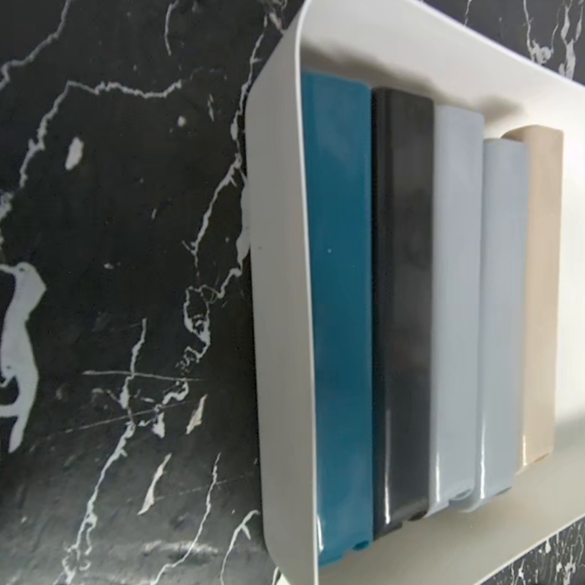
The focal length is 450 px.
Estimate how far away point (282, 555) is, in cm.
14.6
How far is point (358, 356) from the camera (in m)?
0.134
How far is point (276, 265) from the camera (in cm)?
13.0
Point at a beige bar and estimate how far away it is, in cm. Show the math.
Location: (542, 139)
Edges: (533, 125), (549, 454)
Apparent size = √((549 - 533)² + (454 - 125)²) = 329 px
True size ≈ 13.1 cm
Depth = focal length · true size / apparent size = 450 · 13.1 / 329 = 17.9 cm
